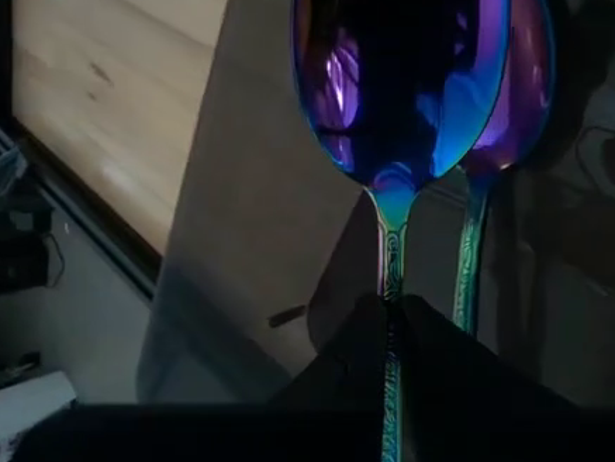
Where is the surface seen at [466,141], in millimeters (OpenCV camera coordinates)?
(36, -20, 99)

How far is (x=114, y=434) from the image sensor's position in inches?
1.42

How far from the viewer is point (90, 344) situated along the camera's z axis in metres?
2.49

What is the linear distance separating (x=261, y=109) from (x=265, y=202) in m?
0.04

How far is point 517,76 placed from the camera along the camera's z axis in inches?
4.72

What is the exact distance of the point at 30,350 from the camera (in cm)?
305.3

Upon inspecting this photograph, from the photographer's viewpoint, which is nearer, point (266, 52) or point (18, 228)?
point (266, 52)

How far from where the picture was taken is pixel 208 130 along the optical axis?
24.2 centimetres

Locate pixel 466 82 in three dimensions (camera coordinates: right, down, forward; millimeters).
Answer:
(34, -32, 94)

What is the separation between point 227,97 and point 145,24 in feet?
0.27

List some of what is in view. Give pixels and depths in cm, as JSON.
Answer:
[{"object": "spoon", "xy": [400, 79], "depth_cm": 9.6}]

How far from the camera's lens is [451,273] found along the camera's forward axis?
0.535 feet

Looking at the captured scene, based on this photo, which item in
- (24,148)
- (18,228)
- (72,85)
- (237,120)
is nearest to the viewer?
(237,120)

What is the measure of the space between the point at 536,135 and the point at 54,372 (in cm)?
319.9

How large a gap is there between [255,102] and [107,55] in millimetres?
138

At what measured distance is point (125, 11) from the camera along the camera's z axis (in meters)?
0.28

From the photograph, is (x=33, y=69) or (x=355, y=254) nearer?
(x=355, y=254)

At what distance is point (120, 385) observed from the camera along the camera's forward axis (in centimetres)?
234.5
